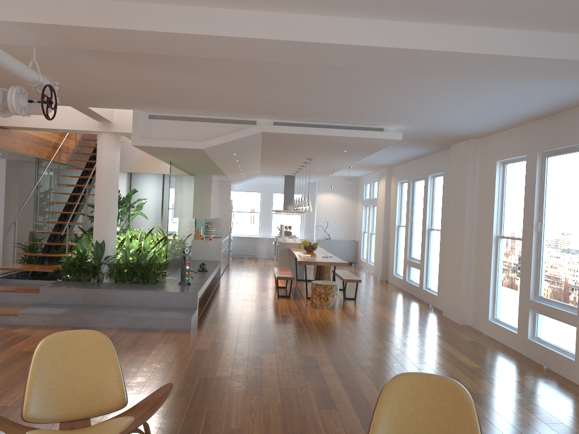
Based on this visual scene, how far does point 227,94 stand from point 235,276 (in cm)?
689

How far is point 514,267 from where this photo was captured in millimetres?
6248

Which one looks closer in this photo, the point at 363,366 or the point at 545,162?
the point at 363,366

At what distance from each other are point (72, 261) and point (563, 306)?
249 inches

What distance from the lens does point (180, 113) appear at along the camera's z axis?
6319 mm

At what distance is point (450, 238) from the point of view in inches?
307

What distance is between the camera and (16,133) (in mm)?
7723

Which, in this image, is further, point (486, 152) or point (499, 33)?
point (486, 152)

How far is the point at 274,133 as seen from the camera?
21.2 ft

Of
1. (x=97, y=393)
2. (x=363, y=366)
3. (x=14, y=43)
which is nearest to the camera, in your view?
(x=97, y=393)

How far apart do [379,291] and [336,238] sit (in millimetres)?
5761

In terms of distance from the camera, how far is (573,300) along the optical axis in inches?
200

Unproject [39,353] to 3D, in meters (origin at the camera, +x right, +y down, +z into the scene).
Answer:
(-1.44, 0.79, 2.89)

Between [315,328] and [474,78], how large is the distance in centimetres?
383

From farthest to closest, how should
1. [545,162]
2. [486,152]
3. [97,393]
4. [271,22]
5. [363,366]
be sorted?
[486,152], [545,162], [363,366], [271,22], [97,393]

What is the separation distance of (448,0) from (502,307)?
469 centimetres

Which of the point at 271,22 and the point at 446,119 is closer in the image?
the point at 271,22

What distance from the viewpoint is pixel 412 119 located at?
6024mm

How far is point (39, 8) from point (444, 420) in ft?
10.8

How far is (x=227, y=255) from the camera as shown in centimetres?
1347

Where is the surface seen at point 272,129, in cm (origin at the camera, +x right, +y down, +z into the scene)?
(-21, -111, 635)

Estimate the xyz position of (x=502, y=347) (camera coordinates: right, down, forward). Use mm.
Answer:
(2601, 1588, 6110)

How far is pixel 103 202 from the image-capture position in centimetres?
734
